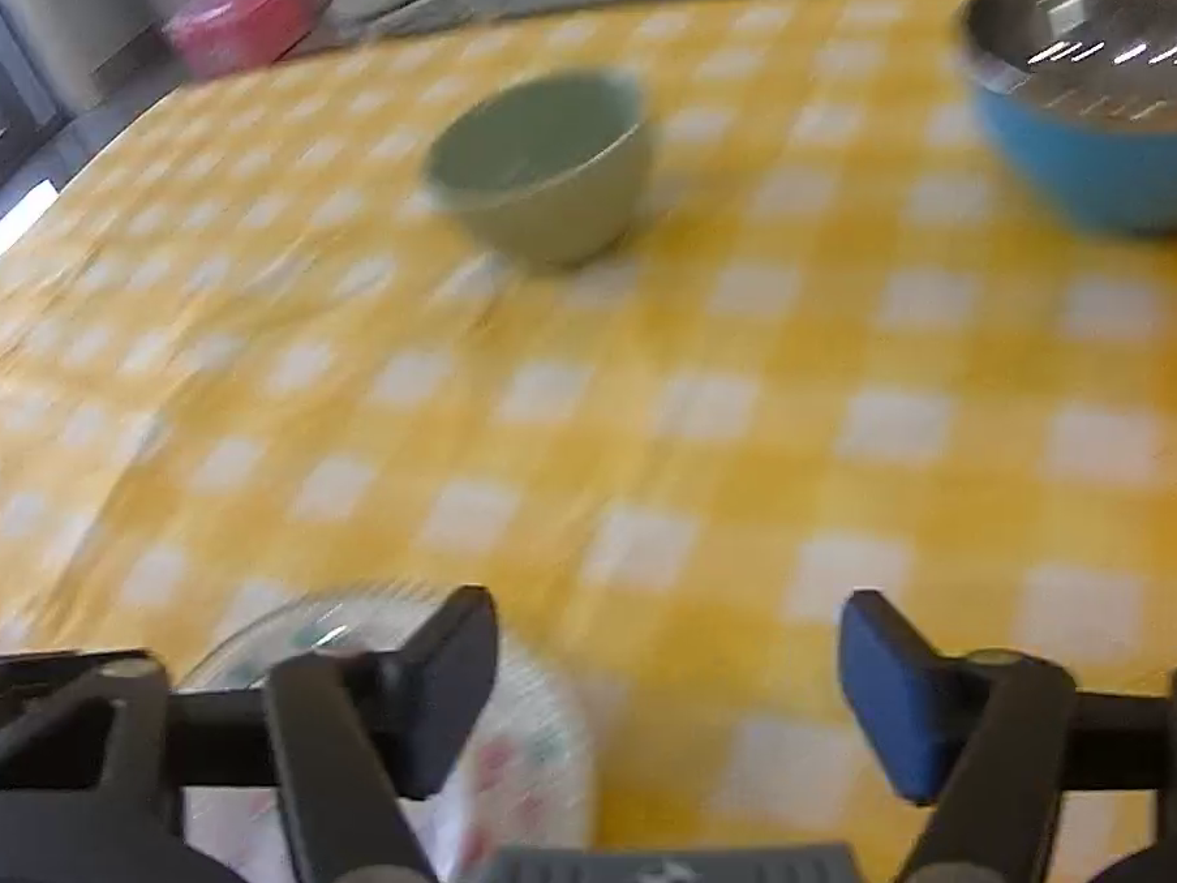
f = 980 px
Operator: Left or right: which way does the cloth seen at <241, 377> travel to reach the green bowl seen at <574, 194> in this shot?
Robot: Right.
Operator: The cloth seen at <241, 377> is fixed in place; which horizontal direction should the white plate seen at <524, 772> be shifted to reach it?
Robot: Left.
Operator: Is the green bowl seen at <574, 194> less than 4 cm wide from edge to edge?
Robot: No.
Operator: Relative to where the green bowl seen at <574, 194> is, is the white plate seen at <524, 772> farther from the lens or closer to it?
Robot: Closer.
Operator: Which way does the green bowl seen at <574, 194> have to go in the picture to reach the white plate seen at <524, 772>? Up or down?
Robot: Down.
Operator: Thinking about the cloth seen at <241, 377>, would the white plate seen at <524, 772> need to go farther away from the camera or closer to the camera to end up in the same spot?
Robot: Farther.
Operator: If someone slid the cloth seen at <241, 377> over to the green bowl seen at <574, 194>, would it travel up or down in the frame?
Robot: Up.
